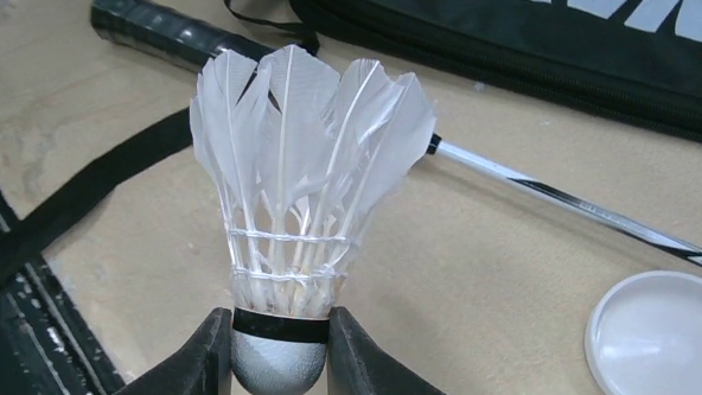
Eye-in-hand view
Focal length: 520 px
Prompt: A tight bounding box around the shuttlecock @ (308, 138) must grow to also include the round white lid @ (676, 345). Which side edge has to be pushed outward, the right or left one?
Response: Right.

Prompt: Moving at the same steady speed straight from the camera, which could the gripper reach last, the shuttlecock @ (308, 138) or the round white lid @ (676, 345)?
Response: The round white lid.

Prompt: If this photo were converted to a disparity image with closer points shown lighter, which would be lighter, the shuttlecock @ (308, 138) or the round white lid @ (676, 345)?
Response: The shuttlecock.

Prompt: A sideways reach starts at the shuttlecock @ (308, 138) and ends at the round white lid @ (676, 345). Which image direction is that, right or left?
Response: Right.

